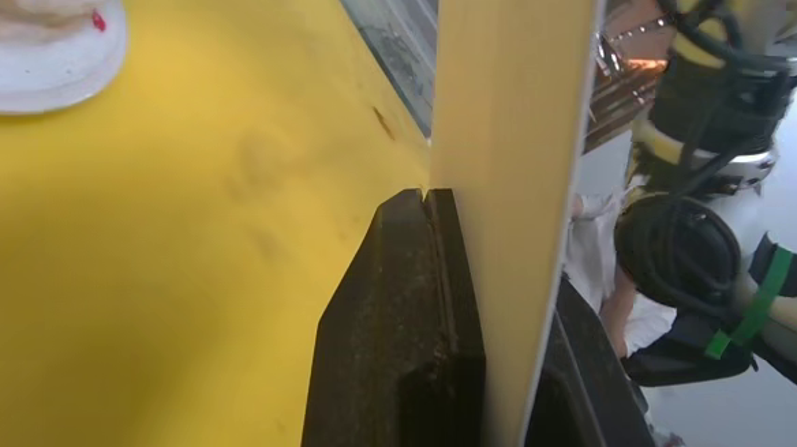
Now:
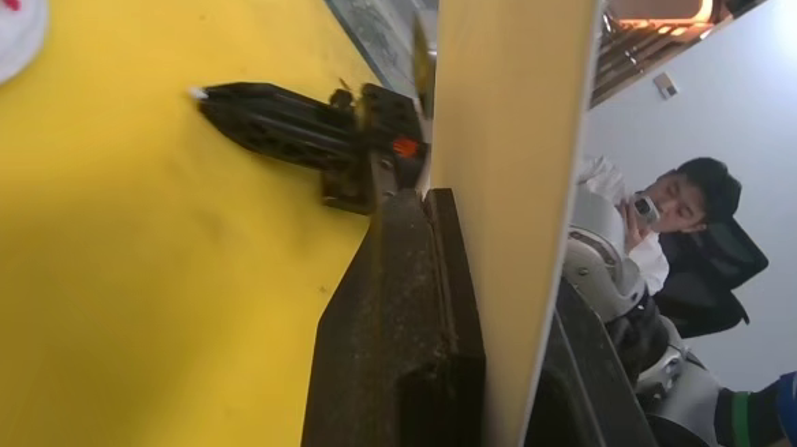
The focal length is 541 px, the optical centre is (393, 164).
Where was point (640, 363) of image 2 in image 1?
hidden
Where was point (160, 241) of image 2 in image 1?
[223, 257]
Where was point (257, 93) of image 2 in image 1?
moved
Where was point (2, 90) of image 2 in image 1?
[87, 105]
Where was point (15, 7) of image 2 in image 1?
[102, 29]
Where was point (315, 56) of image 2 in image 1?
[351, 85]
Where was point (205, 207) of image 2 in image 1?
[261, 226]
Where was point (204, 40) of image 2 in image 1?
[256, 65]
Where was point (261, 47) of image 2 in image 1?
[304, 73]
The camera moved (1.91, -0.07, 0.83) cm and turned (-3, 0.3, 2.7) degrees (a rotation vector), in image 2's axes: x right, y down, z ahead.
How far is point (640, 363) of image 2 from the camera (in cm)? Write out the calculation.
Match in image 1: hidden, so can't triangulate
Depth ~ 33.2 cm
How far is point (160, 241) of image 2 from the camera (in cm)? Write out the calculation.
Match in image 1: (223, 257)
Lens distortion: small
With the camera's turn undone = (223, 257) rotated by (3, -0.3, -2.7) degrees = (225, 236)
Disparity in x = 225 - 160 = 65 px
Pixels from centre = 225 - 393 = -168 px
Depth = (focal length * move right - pixels from centre * move ahead) / disparity = (541 * 1.91 - (-168) * 0.83) / 65 = (1033.31 - (-139.44)) / 65 = 1172.75 / 65 = 18.0 cm
